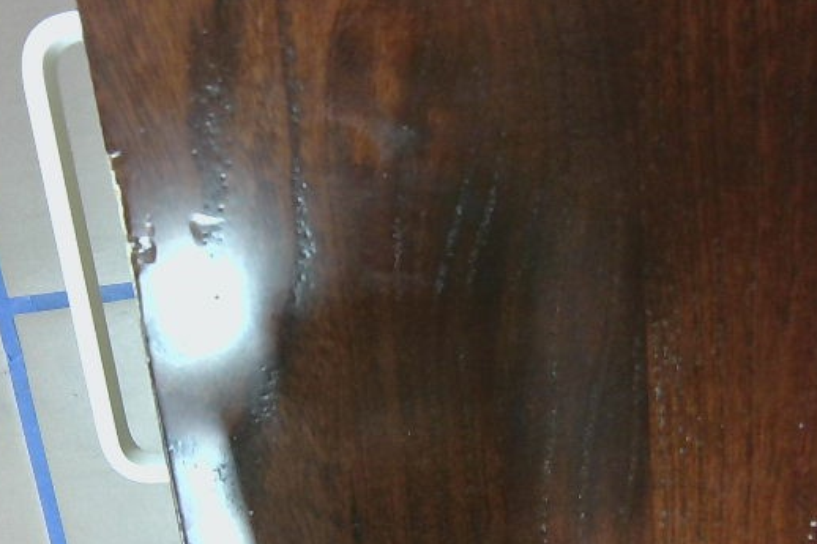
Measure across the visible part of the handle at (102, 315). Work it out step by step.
Actual size ≈ 16.7 cm
Edges: (45, 19), (135, 480)
Apparent size = √((135 - 45)² + (480 - 19)²) = 470 px
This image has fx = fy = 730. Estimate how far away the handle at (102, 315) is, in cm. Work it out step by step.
Depth = focal length · actual size / apparent size = 730 · 16.7 / 470 = 25.9 cm
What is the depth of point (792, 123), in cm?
20.0
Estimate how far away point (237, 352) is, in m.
0.22
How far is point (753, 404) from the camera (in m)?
0.22
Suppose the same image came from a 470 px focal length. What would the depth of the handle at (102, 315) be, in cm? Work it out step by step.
Depth = focal length · actual size / apparent size = 470 · 16.7 / 470 = 16.7 cm
